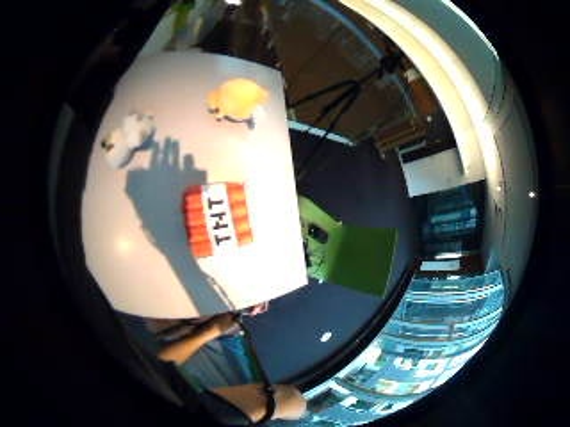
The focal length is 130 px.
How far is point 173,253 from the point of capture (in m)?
0.20

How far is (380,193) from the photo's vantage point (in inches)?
94.00

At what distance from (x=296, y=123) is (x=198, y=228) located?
152.3 centimetres

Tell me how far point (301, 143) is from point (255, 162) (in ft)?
4.13

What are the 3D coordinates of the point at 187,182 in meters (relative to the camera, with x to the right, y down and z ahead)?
(-0.216, -0.049, 0.240)

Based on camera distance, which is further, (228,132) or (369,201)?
(369,201)

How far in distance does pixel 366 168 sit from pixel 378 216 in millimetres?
925

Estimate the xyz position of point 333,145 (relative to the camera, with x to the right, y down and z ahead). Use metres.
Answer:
(0.652, -0.887, 1.809)

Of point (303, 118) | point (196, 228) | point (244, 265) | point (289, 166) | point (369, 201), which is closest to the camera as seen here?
point (196, 228)

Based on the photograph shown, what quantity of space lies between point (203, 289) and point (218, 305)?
0.168 feet

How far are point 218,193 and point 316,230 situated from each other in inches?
24.50

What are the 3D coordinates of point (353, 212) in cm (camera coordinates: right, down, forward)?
(91.7, 10.3, 181.0)

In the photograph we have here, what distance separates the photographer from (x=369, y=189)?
2.15m

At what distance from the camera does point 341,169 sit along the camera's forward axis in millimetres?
1800

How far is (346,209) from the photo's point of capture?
1740mm

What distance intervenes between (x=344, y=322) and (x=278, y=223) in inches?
92.29

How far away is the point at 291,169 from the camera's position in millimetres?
396

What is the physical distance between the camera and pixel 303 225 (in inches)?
28.61

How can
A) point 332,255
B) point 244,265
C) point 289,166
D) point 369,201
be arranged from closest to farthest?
1. point 244,265
2. point 289,166
3. point 332,255
4. point 369,201

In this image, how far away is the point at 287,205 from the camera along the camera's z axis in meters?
0.37

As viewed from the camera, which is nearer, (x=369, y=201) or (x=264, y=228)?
(x=264, y=228)

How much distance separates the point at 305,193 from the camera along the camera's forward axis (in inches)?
56.09

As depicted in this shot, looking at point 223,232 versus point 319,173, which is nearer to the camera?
point 223,232
